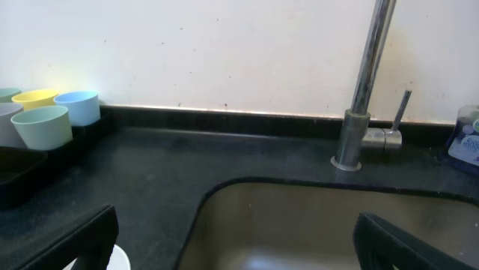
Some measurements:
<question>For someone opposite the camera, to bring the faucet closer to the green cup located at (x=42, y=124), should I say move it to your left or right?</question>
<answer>right</answer>
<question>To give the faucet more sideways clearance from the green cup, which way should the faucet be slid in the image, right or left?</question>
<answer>right</answer>
